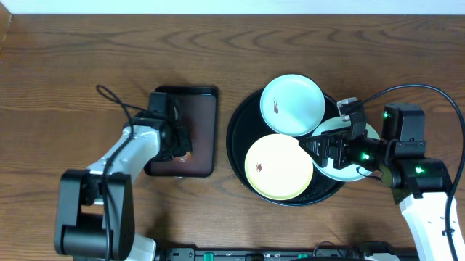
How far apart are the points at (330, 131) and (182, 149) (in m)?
0.353
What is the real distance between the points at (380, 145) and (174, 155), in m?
0.467
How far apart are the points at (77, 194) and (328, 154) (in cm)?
43.6
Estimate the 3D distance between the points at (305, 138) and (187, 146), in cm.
29.7
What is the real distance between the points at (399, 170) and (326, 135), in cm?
14.8
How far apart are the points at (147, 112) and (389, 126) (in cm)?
47.7
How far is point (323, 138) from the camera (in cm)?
62.9
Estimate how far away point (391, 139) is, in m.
0.566
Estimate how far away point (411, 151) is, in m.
0.548
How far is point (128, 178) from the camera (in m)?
0.461
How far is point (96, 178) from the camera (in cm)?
47.5
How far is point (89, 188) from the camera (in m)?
0.484
